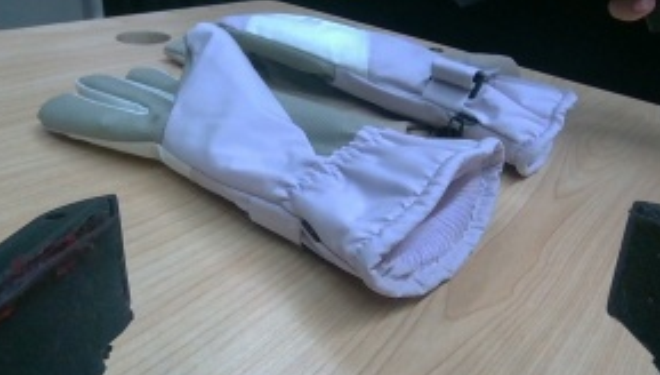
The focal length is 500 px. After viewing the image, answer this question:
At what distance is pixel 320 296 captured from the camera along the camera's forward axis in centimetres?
18.9

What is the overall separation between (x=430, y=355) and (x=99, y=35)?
0.431 metres

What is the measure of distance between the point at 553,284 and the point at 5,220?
0.773ft

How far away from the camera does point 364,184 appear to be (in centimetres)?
20.1

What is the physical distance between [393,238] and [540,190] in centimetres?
14.0

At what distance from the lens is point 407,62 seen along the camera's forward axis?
312 millimetres

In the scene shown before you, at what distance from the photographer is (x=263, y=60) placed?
1.146ft

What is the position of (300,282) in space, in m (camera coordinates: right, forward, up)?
(-0.012, 0.194, -0.037)

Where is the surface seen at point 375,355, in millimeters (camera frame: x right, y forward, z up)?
(15, 166, -57)

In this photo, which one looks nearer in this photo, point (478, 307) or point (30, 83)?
point (478, 307)

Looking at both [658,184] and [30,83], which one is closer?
[658,184]

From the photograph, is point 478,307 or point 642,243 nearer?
point 642,243

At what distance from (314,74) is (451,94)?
9.2 centimetres

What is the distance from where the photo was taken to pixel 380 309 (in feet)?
0.610

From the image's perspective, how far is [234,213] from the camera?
0.230 metres

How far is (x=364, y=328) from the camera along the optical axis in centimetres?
17.7

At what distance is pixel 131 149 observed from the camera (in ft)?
0.833
